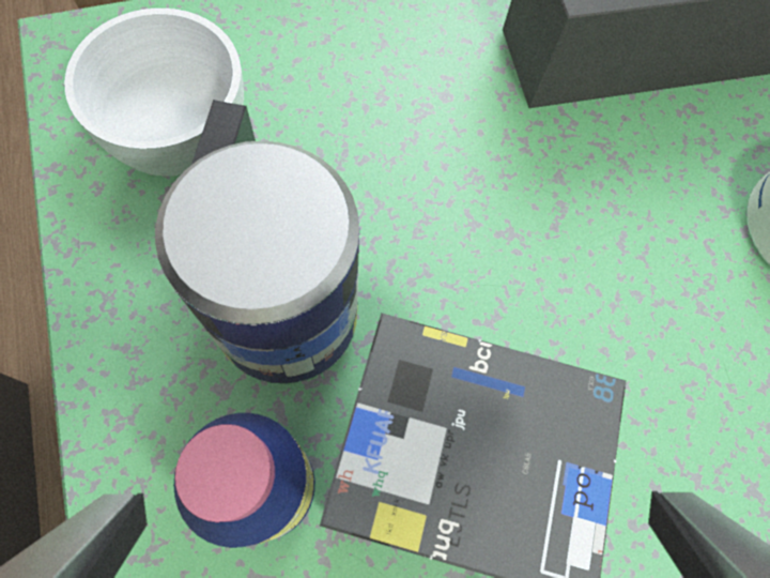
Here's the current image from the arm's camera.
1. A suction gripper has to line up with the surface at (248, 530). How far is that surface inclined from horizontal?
Approximately 62°
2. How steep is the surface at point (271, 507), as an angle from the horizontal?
Approximately 61°
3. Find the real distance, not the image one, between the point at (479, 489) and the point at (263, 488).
Approximately 2.9 in
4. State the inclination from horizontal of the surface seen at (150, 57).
Approximately 75°
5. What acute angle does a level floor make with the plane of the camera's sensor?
Approximately 21°
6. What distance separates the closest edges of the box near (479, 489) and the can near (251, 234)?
Approximately 1.0 in
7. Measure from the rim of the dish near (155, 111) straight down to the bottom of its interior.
Approximately 1.3 in
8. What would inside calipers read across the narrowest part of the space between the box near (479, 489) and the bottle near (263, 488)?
Approximately 0.5 in
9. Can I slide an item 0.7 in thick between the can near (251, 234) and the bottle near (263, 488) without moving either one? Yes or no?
Yes
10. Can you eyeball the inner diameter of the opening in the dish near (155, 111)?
Approximately 3.3 in
